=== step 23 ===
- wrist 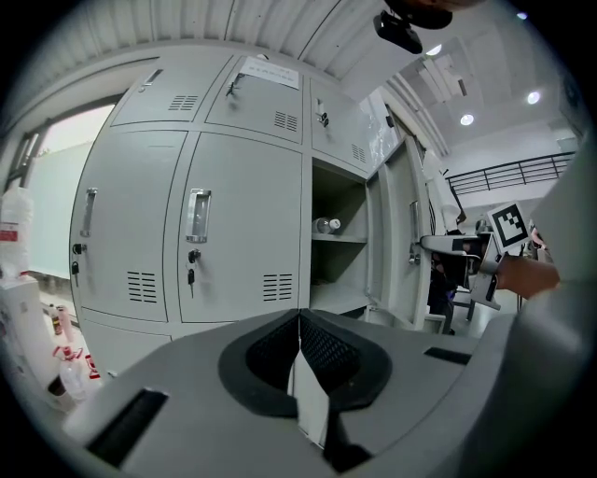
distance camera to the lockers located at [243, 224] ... 28 centimeters.
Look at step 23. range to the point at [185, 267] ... 23 centimeters.
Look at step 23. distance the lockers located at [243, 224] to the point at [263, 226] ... 4 centimeters.
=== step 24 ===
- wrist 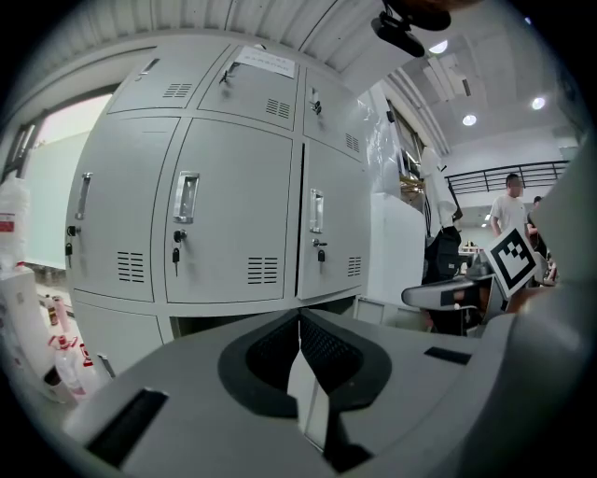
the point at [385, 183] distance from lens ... 66 centimeters.
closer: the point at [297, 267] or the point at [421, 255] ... The point at [297, 267].
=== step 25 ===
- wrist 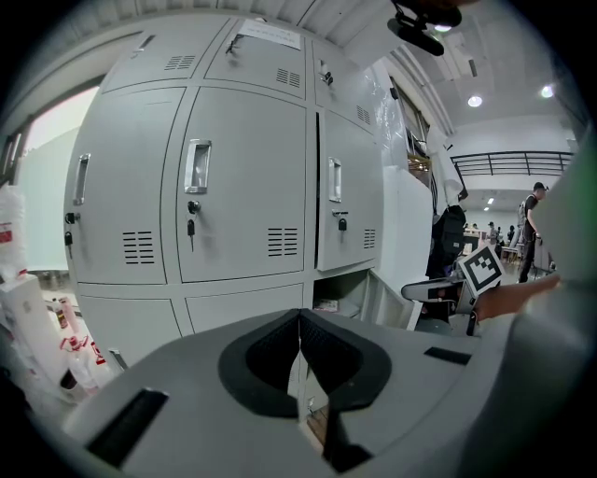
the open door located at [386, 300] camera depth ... 43 centimeters.
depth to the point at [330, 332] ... 7 centimeters.
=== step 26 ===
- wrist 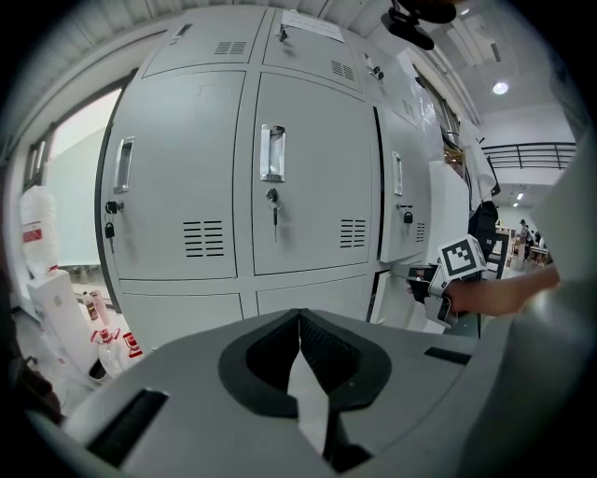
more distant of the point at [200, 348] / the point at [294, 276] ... The point at [294, 276].
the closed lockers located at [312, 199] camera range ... 26 centimeters.
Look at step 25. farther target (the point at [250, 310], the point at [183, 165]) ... The point at [250, 310].
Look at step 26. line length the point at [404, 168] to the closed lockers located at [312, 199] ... 29 centimeters.
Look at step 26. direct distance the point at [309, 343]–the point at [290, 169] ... 25 centimeters.
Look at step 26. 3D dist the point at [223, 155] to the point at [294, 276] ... 25 centimeters.
